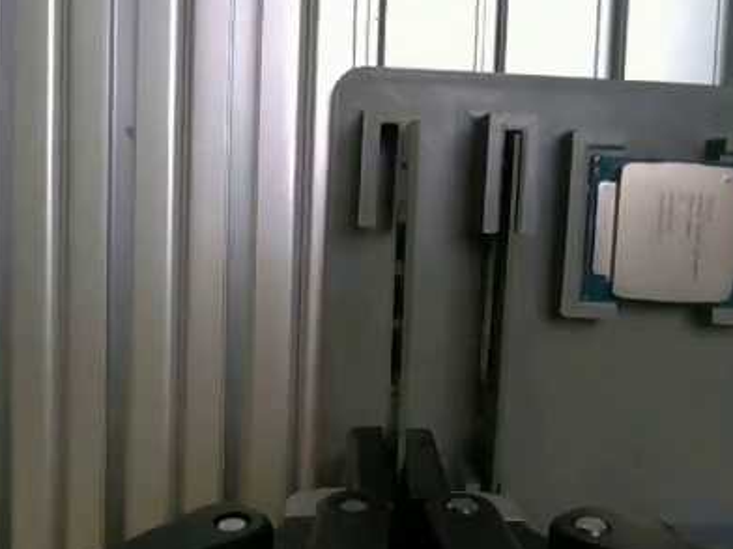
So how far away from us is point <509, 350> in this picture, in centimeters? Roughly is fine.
24 cm
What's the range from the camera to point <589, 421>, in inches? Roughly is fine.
10 in
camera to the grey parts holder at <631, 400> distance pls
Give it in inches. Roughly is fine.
10 in
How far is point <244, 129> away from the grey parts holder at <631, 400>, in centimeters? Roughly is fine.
15 cm
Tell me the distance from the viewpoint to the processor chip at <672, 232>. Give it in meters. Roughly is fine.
0.23 m
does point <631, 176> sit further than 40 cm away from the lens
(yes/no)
no
